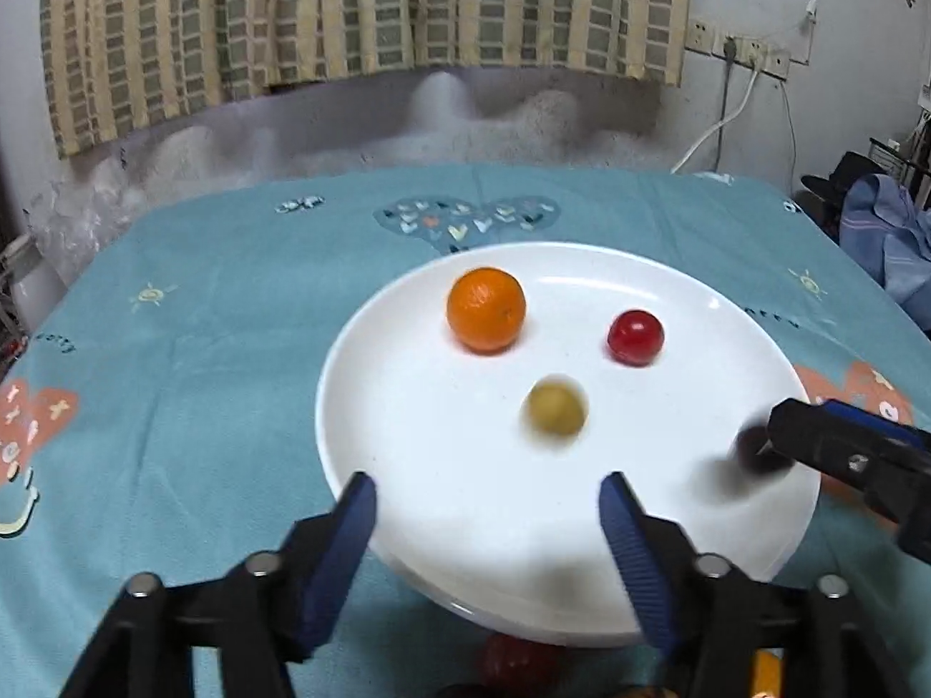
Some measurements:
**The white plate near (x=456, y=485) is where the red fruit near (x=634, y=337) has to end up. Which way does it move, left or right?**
left

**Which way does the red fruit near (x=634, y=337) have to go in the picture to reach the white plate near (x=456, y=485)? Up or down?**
down

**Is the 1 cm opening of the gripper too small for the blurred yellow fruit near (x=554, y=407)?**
yes

